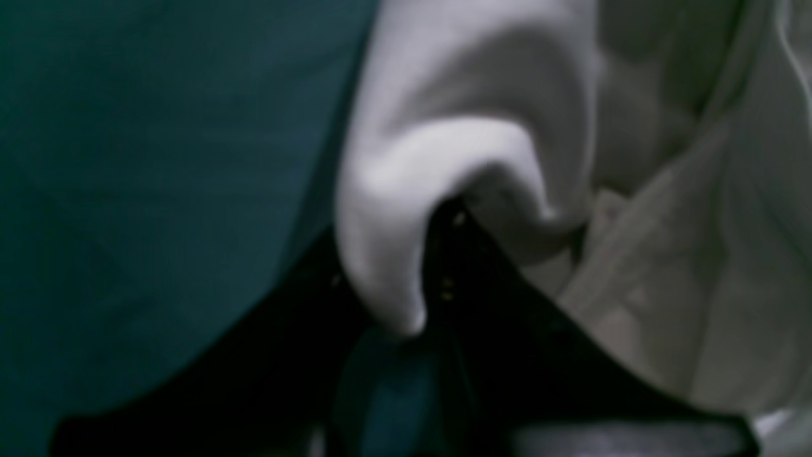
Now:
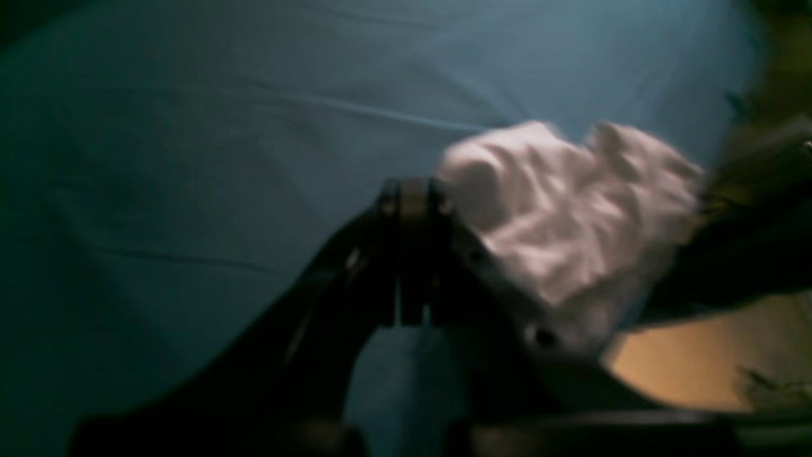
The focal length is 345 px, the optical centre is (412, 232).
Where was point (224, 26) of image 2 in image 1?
out of view
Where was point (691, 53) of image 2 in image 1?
out of view
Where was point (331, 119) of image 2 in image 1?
out of view
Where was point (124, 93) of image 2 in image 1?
out of view
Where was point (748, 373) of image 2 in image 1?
out of view
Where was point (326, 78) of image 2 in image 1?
out of view
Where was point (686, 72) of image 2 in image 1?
out of view
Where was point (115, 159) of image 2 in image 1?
out of view
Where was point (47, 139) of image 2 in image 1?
out of view
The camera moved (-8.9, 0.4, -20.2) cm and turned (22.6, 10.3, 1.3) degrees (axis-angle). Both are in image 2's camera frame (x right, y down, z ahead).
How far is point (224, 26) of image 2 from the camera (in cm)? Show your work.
Same point in image 1: out of view, so can't triangulate
Depth ≈ 30.3 cm
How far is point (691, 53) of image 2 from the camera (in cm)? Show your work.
Same point in image 1: out of view, so can't triangulate
Depth ≈ 62.1 cm
